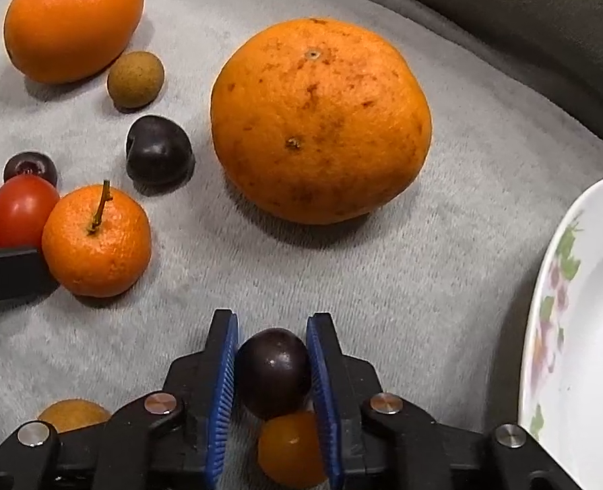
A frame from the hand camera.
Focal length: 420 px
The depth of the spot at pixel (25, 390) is 11.1 centimeters.
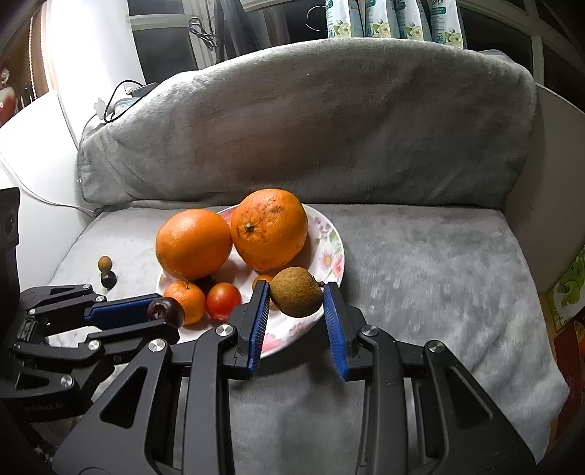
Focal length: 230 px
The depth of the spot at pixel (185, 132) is 23.9 centimeters.
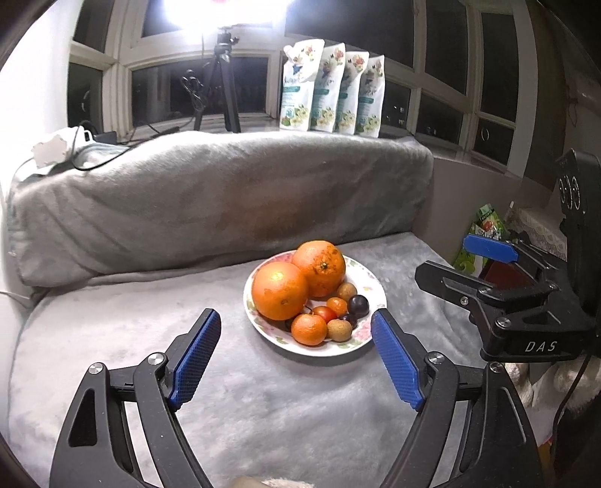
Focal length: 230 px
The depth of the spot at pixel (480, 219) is 58.3 centimeters.
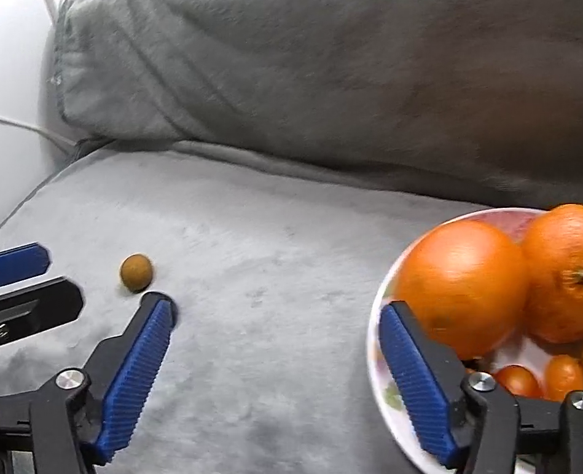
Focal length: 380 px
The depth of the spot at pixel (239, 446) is 17.4 centimeters.
